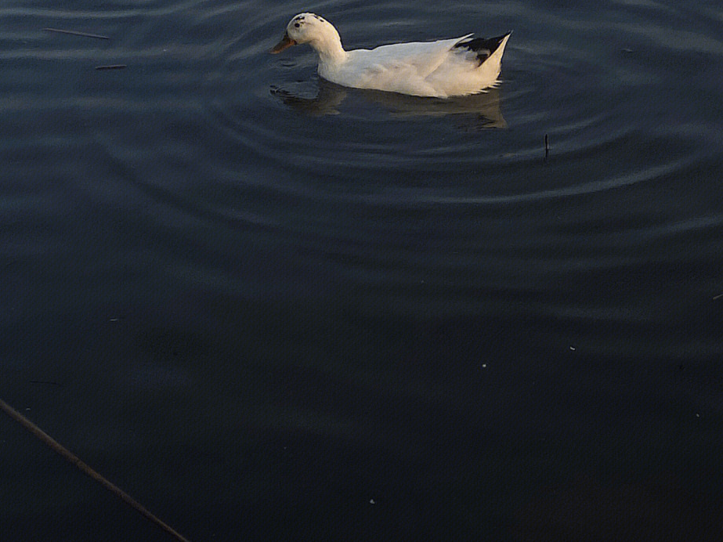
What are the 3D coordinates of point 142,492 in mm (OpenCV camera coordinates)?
(-904, 916, 4513)

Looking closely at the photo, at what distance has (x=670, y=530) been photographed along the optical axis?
418 cm

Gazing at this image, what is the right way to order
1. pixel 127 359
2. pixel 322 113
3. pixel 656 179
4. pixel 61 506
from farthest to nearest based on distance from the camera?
pixel 322 113 > pixel 656 179 > pixel 127 359 > pixel 61 506

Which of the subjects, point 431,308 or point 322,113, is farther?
point 322,113

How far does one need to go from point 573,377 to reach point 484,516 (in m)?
0.93

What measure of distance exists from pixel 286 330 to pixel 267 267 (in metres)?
0.57

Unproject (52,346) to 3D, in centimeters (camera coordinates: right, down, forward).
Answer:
(-154, 38, 542)

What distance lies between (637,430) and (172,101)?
4.46 meters

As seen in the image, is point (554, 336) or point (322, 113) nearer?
point (554, 336)

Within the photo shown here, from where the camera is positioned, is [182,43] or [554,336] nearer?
[554,336]

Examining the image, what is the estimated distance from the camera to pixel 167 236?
244 inches

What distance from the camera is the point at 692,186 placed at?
6347 mm

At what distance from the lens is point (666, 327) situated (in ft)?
17.0

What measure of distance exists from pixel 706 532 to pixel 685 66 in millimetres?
4586

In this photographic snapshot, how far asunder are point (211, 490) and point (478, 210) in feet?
8.13

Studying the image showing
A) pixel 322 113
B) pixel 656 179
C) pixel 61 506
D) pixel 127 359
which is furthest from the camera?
pixel 322 113

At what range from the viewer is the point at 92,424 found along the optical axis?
4898mm

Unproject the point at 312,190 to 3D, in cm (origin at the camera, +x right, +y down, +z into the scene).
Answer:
(-29, -48, 650)

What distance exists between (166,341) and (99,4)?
5168 millimetres

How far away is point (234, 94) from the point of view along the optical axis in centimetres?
791

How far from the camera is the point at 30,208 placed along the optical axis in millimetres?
6621

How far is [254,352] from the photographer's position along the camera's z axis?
17.3ft

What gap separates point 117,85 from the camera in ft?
26.5
